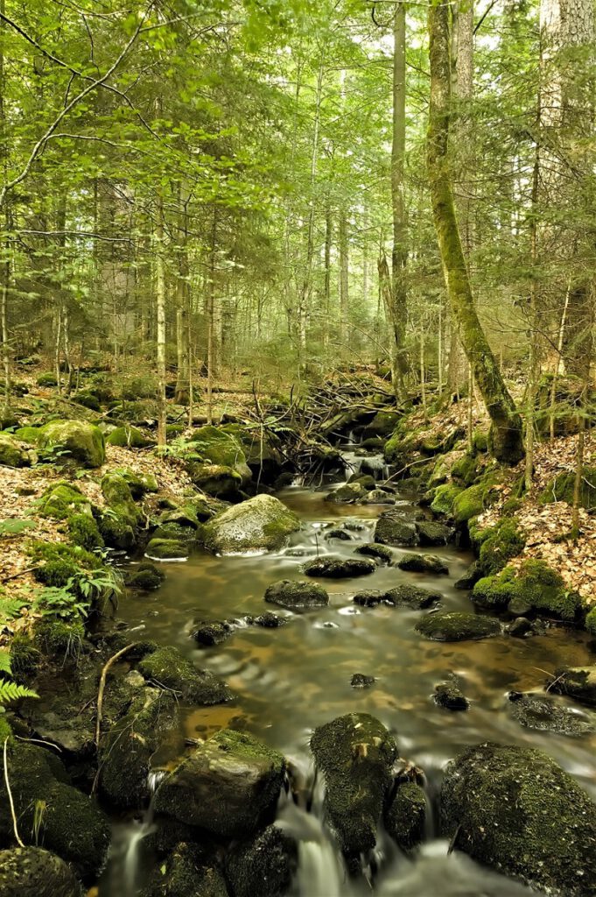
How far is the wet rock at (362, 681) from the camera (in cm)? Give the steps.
Opposite edges: (349, 680), (375, 681)
True size ≈ 28.3 cm
Apparent size = √((375 − 349)² + (681 − 680)²) = 26 px
Focal length ≈ 520 px
Depth = focal length × true size ÷ apparent size = 520 × 28.3 ÷ 26 = 566.0 cm
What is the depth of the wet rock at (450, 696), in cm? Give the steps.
Opposite edges: (433, 699), (468, 699)
True size ≈ 34.4 cm
Apparent size = 468 − 433 = 35 px
Depth = focal length × true size ÷ apparent size = 520 × 34.4 ÷ 35 = 511.1 cm
